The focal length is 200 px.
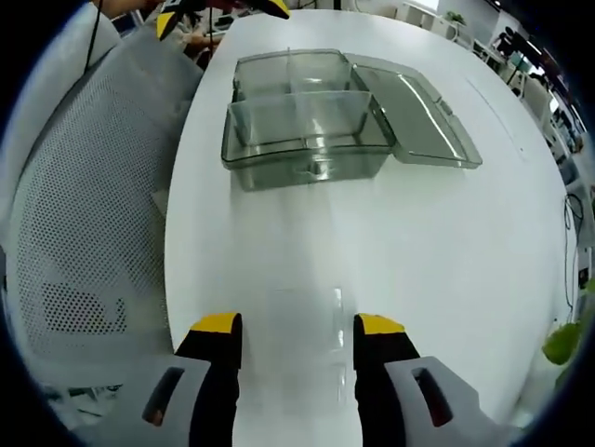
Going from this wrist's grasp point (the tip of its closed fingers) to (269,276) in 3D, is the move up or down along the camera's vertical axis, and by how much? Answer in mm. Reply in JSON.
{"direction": "up", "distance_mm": 27}

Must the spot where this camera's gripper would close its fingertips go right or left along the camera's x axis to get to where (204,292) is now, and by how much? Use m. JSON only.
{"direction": "left", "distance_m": 0.076}

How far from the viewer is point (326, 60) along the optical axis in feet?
0.54

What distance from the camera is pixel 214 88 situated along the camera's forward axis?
0.21m

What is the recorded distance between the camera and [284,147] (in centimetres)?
16.7

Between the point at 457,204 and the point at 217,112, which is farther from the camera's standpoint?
the point at 217,112

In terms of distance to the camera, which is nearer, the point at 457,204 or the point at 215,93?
the point at 457,204

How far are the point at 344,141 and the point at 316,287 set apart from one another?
13.0 centimetres

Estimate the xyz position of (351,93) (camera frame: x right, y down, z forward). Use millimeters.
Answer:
(41, -101, 120)

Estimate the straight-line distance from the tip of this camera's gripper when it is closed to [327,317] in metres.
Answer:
0.02

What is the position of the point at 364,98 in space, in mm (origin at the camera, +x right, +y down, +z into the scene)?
(52, -101, 124)

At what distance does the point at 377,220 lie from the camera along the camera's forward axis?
0.477 ft

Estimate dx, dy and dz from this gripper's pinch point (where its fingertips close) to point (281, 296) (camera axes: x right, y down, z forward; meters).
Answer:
(-0.016, -0.013, 0.007)

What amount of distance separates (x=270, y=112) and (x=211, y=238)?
11.1 centimetres

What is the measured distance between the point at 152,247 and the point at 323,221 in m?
0.16

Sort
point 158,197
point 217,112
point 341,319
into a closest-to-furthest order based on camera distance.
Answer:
point 341,319
point 158,197
point 217,112

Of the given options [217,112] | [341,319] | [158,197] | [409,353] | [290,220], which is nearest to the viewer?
[409,353]

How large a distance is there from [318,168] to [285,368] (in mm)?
146

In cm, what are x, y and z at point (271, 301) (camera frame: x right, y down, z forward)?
(-1.9, 5.2, 13.2)

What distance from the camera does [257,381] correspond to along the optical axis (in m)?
0.11

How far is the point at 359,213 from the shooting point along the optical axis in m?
0.15

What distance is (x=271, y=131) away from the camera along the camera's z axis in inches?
6.24

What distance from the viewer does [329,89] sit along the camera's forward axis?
18.9cm

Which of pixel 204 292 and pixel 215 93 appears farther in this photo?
pixel 215 93

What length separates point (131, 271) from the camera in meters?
0.12

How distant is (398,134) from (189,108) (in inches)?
11.06

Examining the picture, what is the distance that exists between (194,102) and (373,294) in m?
0.30
